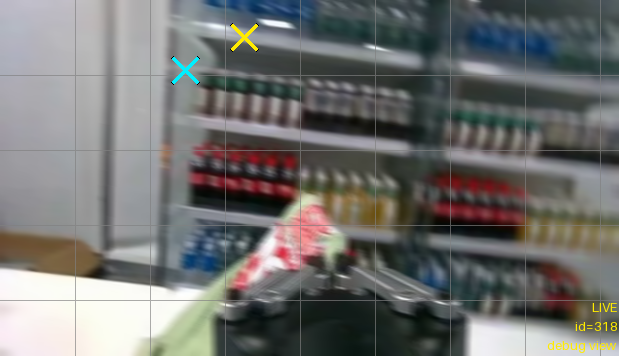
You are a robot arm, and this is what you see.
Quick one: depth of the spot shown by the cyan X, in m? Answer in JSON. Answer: {"answer_m": 1.22}
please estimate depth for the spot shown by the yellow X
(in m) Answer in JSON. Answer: {"answer_m": 1.21}
